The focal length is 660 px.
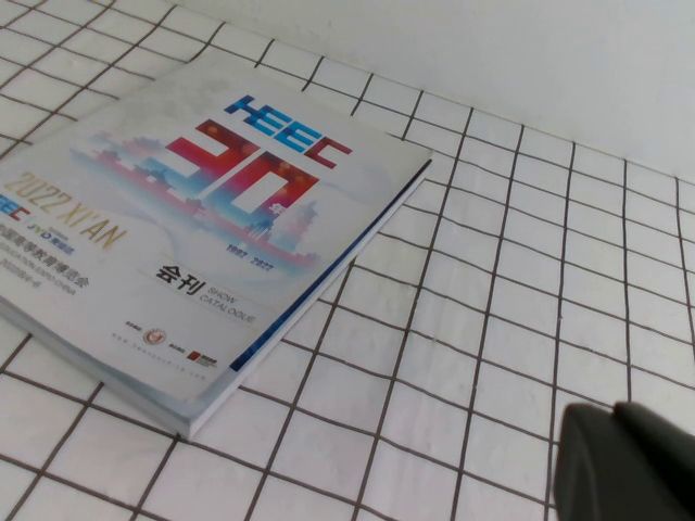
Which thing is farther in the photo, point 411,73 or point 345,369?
point 411,73

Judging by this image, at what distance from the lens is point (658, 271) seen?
50.6cm

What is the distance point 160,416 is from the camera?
33.2 cm

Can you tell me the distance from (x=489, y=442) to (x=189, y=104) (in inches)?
12.99

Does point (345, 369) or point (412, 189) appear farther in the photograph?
point (412, 189)

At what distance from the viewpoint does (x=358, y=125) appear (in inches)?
21.23

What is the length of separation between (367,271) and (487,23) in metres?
0.253

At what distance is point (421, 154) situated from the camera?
1.745 ft

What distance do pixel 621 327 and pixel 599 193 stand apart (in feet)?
0.483

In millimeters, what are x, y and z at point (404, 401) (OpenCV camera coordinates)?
(34, 72, 377)

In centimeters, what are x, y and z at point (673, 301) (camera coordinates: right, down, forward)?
(24.0, 1.9, 48.7)

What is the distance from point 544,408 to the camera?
1.298ft

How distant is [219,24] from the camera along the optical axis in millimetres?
598

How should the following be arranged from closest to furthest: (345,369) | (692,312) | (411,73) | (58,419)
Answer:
1. (58,419)
2. (345,369)
3. (692,312)
4. (411,73)

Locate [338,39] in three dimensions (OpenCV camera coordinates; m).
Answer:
(-0.007, -0.210, 0.592)

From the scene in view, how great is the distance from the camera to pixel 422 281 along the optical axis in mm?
443

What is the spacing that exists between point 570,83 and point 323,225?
269 mm

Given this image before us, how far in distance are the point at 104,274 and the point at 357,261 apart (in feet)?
0.525

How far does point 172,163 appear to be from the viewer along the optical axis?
1.496 feet

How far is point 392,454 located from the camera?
0.353 metres

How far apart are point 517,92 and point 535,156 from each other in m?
0.060

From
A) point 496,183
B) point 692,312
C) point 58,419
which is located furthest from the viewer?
point 496,183

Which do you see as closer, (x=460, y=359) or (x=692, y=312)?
(x=460, y=359)
